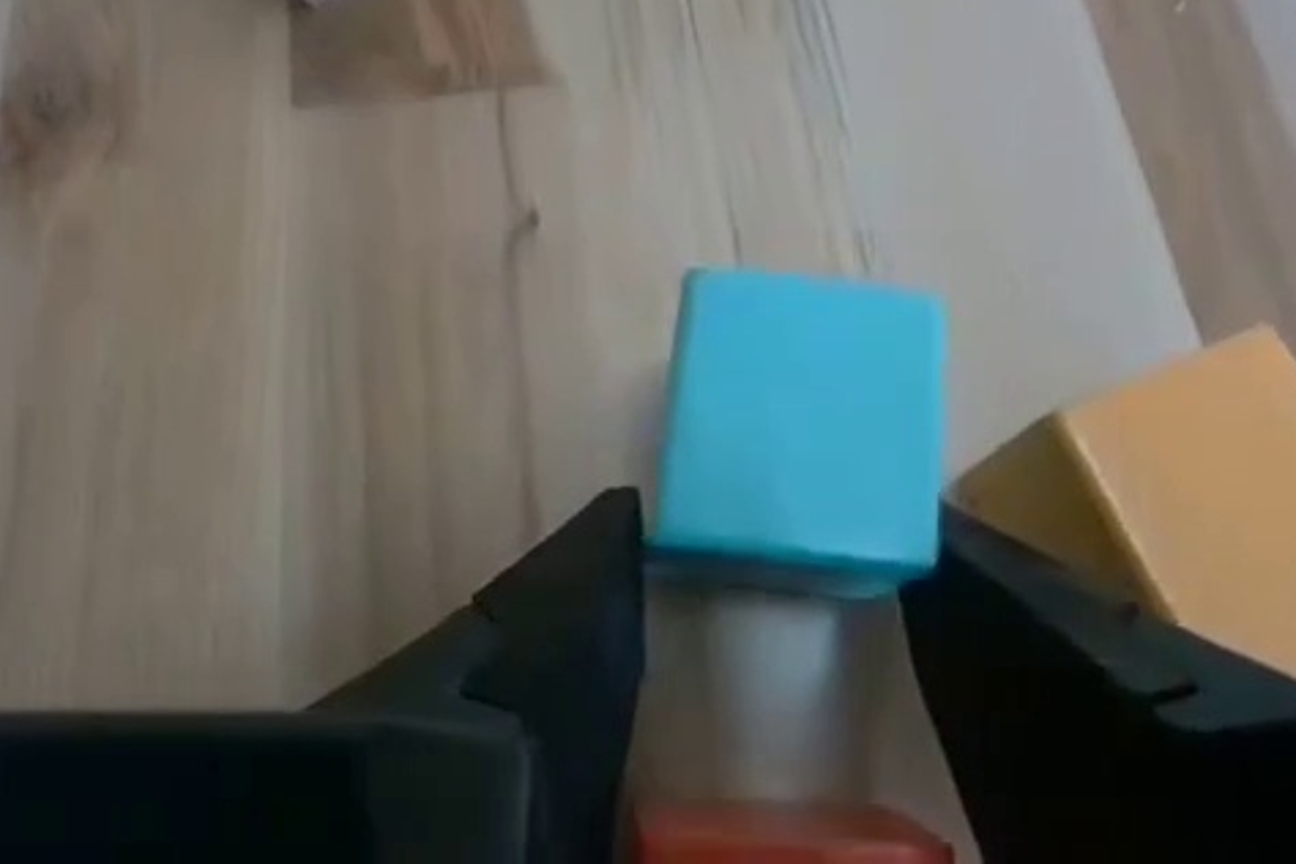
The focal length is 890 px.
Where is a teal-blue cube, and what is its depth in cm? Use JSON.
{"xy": [807, 354], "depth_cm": 9.6}
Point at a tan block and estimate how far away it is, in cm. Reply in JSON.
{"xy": [1185, 485], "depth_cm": 9.3}
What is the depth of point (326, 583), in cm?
11.4
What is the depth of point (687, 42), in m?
0.14
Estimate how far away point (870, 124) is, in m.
0.14
